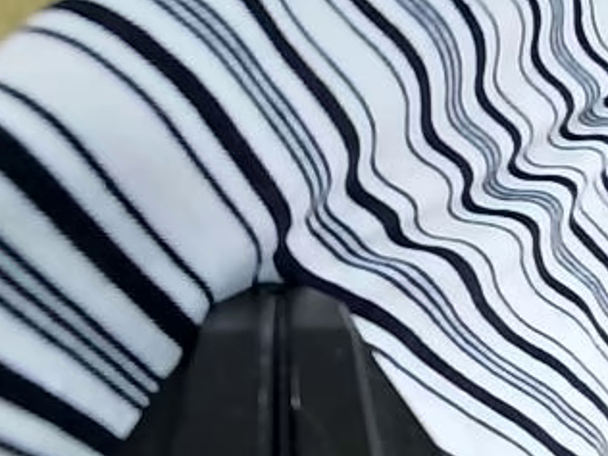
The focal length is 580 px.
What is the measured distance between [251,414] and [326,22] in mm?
69

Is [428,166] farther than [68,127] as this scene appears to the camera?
Yes

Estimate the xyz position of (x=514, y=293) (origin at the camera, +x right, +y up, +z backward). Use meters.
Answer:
(0.045, -0.014, -0.134)

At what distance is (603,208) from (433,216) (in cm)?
6.6

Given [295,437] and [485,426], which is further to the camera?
[485,426]

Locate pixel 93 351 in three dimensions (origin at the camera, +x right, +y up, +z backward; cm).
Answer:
(-2.8, -1.7, -7.5)

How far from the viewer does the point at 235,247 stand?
0.088m

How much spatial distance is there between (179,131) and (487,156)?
0.078 m

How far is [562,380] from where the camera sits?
0.139 meters

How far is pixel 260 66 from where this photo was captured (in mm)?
94

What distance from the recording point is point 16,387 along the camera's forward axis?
7.0cm

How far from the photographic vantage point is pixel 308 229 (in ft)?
0.322

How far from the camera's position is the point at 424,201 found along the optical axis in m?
0.120

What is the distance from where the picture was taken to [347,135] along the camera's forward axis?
10.4 centimetres

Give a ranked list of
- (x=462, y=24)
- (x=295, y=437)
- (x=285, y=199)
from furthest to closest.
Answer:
(x=462, y=24) → (x=285, y=199) → (x=295, y=437)

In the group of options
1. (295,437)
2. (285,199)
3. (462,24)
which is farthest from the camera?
(462,24)

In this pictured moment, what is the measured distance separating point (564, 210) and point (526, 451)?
0.058 meters

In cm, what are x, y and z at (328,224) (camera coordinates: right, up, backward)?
(0.4, 0.1, -10.2)

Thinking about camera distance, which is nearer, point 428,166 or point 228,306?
point 228,306

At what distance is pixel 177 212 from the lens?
0.083 meters

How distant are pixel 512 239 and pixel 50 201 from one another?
0.101 meters

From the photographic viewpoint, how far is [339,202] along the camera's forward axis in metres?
0.104

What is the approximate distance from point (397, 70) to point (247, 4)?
33mm
